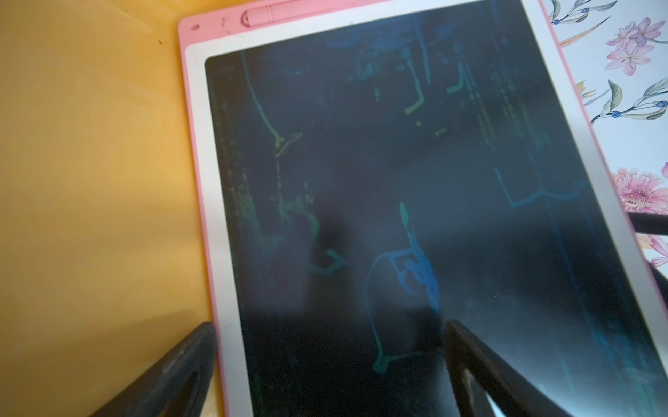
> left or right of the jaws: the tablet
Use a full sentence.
Aligning the TCP with the tablet requires a shift to the right.
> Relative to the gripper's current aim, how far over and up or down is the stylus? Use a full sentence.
To aim the arm at the stylus, jog it 3.6 centimetres to the left and 11.6 centimetres up.
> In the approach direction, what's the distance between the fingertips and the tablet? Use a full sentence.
Moving straight along its axis, the tool tip reaches the level of the tablet after 3.7 centimetres.
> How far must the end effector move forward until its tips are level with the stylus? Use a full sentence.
Projected onto the approach axis, the distance from the fingertips to the stylus comes to 9.1 centimetres.
